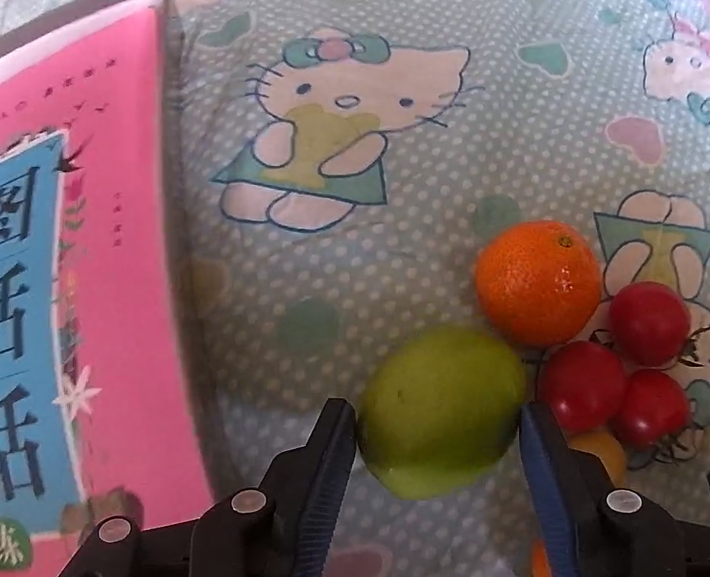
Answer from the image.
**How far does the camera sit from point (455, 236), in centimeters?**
16.6 cm.

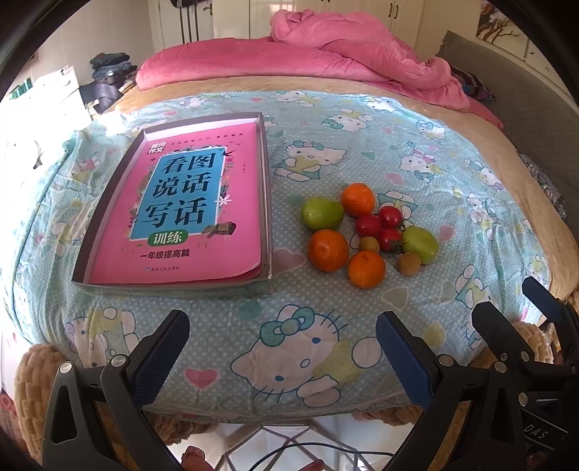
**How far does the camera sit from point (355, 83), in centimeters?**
58.5 cm.

